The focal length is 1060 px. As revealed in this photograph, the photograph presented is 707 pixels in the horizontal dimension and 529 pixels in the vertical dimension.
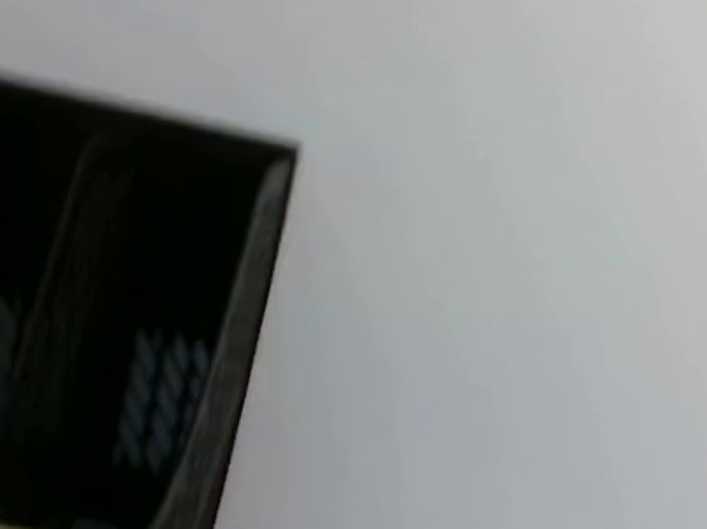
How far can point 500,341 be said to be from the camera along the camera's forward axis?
47.8 cm

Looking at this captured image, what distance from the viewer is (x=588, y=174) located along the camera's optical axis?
1.494 ft

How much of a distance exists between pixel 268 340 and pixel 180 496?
3.88 inches

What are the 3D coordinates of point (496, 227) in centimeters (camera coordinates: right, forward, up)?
(6.3, 46.6, 1.6)

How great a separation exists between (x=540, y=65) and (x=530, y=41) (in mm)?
11

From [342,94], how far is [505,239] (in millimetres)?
96

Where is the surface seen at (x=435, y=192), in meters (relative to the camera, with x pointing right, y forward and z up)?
(0.036, 0.467, 0.032)

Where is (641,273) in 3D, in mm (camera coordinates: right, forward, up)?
(126, 461, -4)

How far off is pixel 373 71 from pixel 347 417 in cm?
16.1

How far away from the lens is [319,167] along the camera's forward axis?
0.475 metres

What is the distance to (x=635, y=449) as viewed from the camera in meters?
0.482

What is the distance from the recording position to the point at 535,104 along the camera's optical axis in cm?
45.3

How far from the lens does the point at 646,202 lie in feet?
1.490

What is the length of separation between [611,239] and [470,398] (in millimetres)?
97

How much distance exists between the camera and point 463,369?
1.588 feet

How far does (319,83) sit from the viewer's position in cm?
46.7

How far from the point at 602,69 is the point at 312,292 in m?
0.162

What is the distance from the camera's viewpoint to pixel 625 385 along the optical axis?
47.4 cm
